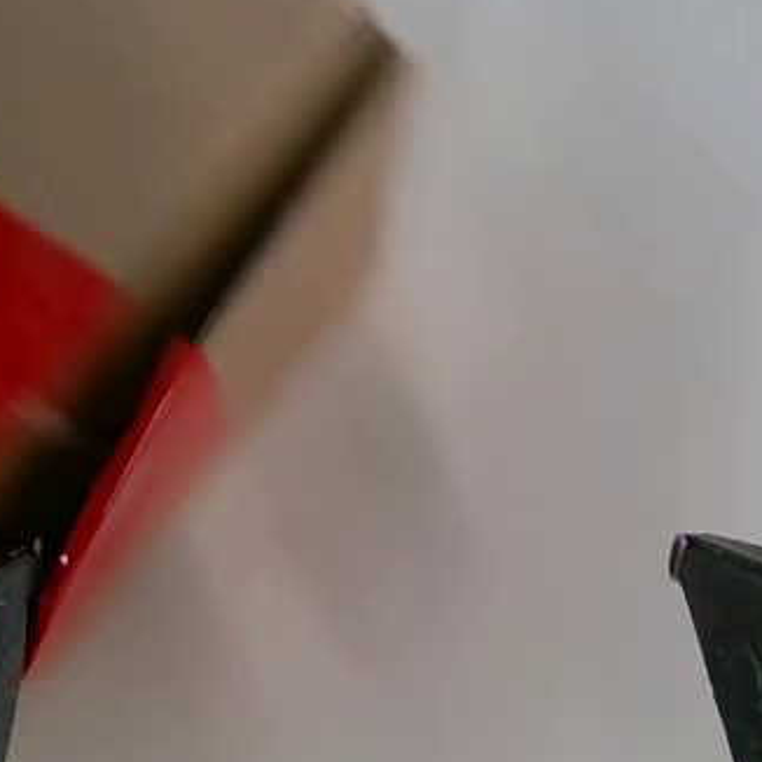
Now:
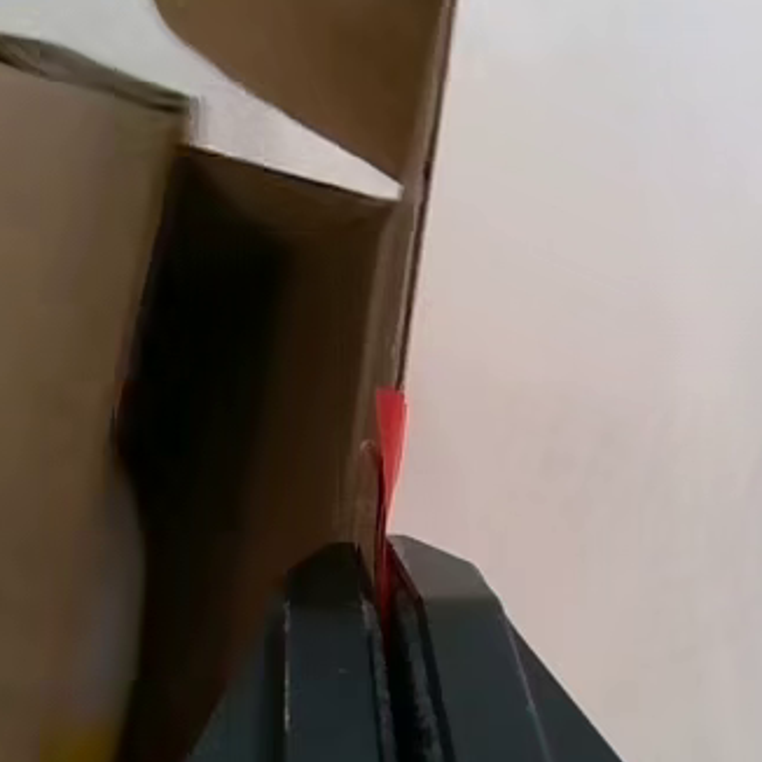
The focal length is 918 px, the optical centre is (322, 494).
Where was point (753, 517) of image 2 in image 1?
[654, 283]
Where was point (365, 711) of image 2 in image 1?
on the gripper
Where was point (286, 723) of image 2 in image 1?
on the gripper
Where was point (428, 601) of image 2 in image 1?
on the gripper
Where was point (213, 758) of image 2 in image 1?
on the gripper
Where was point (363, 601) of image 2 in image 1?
on the gripper
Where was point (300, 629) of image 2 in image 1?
on the gripper
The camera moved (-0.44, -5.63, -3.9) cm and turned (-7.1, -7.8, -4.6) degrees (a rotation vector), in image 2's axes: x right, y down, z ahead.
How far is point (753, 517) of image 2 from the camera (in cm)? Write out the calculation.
In image 1: (654, 283)
Lens distortion: small
Corrected for the turn = (654, 283) rotated by (7.1, 7.8, 4.6) degrees = (842, 177)
Shift in y = 177 - 517 = -340 px
Pixels from centre = 177 - 494 = -317 px
Depth = (focal length × move down - pixels from centre × move ahead) / shift = (918 × (-5.63) - (-317) × (-3.9)) / (-340) = (-5168.34 - 1236.3) / (-340) = -6404.64 / (-340) = 18.8 cm
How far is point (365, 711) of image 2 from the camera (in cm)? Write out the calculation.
In image 1: it moves with the camera, so can't triangulate
Depth by eye ≈ 6.4 cm
